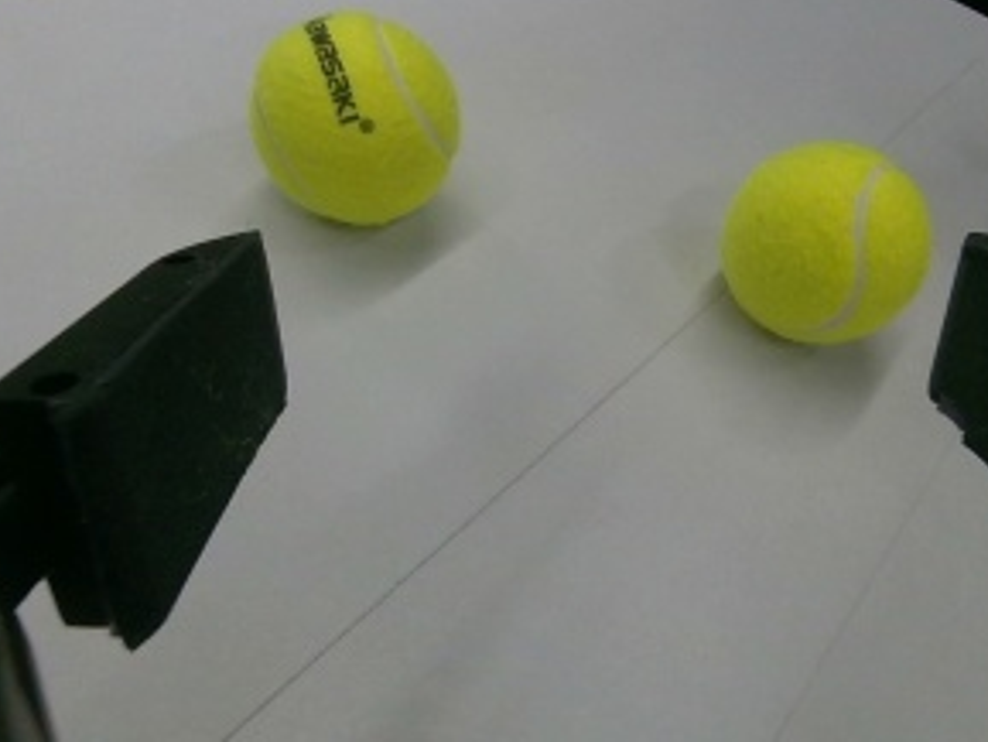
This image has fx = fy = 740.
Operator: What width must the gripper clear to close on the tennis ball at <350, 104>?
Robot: approximately 62 millimeters
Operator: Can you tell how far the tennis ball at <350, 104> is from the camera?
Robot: approximately 211 millimeters
